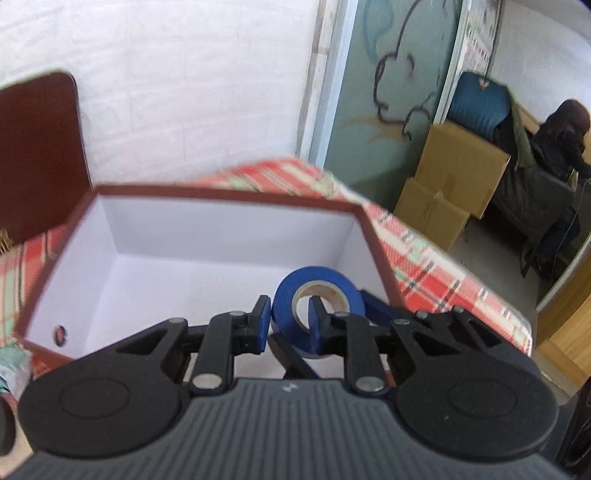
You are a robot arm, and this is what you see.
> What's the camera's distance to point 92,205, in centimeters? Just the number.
22.5
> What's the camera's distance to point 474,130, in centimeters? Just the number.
105.8
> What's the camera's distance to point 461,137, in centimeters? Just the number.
95.0
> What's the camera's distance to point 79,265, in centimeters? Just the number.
21.1
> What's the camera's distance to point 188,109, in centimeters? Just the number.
42.0
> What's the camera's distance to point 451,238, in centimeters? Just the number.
106.3
